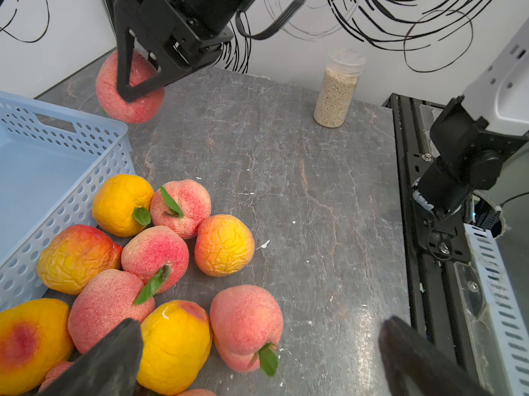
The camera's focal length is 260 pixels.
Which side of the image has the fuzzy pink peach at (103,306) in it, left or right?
left
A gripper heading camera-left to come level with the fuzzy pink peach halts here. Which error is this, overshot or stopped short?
stopped short
